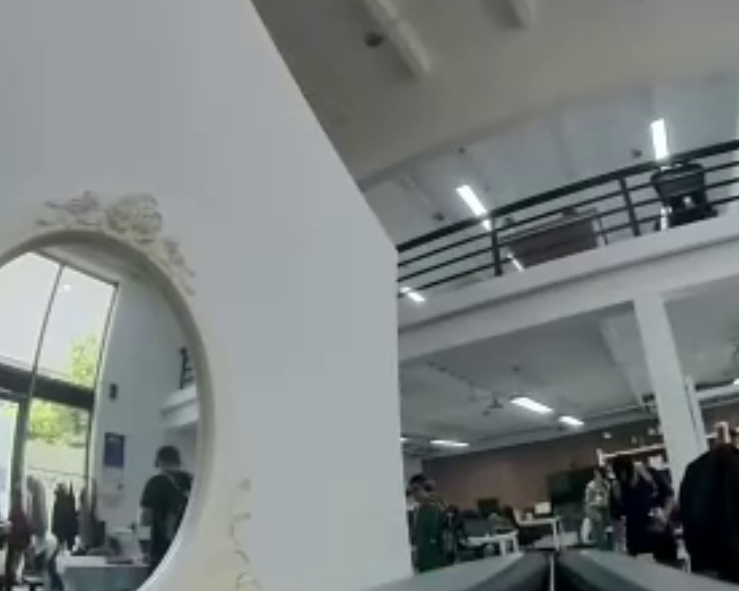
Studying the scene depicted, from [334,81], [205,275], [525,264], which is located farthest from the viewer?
[334,81]

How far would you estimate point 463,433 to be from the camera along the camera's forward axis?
18.634 feet

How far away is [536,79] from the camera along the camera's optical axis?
390.2 cm

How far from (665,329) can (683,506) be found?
143.7 cm

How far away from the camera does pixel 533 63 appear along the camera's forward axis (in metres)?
3.884

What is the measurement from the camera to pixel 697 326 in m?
2.963

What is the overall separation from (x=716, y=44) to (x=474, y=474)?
6.627m

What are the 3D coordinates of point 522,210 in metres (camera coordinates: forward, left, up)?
(3.662, -1.393, 0.843)

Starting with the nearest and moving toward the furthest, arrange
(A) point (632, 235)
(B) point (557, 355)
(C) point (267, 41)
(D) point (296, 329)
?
(D) point (296, 329), (C) point (267, 41), (A) point (632, 235), (B) point (557, 355)

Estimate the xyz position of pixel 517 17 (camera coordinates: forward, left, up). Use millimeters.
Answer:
(3790, -1296, 3032)

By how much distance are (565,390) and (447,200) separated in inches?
121.80

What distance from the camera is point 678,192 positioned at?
2616 millimetres

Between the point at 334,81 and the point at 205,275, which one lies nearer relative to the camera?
the point at 205,275

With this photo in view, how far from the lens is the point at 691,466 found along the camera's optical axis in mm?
1199

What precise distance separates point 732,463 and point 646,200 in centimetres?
251.7

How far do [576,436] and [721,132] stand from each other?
16.165 feet

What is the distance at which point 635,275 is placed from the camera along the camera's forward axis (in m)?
2.472

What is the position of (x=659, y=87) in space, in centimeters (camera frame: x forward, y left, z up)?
(349.6, -293.5, 249.4)

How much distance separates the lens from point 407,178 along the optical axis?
5.270 metres

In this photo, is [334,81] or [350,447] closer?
[350,447]

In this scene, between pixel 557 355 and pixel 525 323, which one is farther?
pixel 557 355

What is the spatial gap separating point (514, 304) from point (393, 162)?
8.443ft

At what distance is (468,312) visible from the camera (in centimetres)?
329.2
